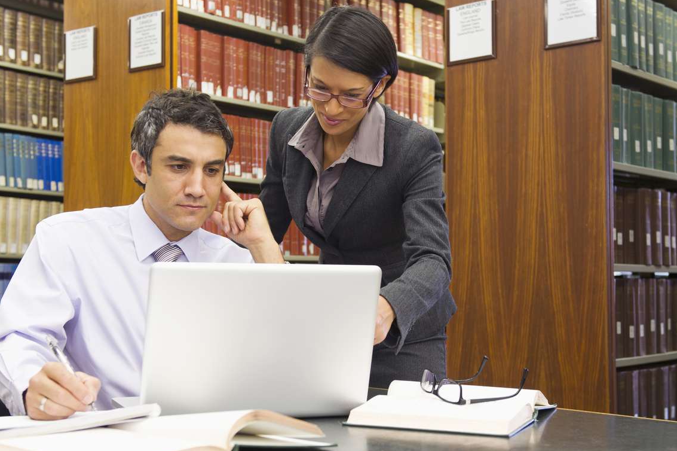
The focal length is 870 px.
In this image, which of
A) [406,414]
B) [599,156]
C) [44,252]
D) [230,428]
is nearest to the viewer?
[230,428]

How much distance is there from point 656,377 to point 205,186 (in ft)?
7.76

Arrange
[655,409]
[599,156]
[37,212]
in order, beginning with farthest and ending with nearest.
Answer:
[37,212], [655,409], [599,156]

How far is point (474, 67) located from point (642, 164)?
0.80 metres

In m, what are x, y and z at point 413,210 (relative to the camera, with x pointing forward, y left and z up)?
(1.84, -0.16, 0.03)

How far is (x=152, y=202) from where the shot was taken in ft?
5.79

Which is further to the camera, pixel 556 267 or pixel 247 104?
pixel 247 104

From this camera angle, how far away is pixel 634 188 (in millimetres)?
3637

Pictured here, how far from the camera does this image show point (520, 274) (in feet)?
9.60

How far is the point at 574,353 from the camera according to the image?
2.79m

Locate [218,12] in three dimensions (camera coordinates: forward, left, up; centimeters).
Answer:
(356, 49, 87)

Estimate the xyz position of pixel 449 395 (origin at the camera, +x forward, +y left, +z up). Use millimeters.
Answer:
(1302, -168, -257)

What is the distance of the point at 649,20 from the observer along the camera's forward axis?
3.36m

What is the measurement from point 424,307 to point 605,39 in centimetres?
153

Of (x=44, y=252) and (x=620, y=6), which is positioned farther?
(x=620, y=6)

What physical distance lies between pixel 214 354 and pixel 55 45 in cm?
407

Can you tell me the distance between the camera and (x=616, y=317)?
10.6ft

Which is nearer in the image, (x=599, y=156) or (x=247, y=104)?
(x=599, y=156)

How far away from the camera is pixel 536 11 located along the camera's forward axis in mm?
2915

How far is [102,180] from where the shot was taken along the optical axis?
3.55 metres

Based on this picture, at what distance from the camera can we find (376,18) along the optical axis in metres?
1.83

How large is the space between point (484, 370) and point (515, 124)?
87cm

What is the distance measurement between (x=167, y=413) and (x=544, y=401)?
1.86ft
